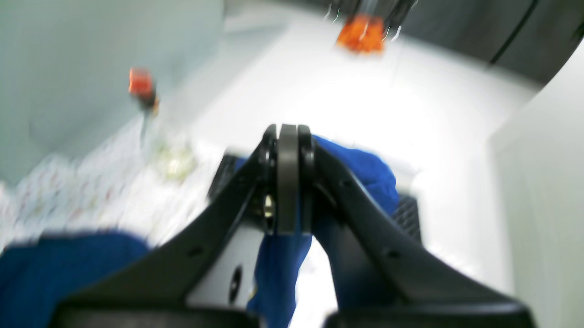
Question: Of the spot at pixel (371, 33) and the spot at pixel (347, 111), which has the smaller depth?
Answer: the spot at pixel (347, 111)

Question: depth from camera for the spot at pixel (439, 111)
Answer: about 0.794m

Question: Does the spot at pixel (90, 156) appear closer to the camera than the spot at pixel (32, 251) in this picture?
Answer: no

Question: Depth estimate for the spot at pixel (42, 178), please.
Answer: about 0.479m

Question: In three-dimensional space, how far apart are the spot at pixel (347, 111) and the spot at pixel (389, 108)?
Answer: about 0.142m

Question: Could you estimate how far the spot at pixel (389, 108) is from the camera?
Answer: about 0.766m

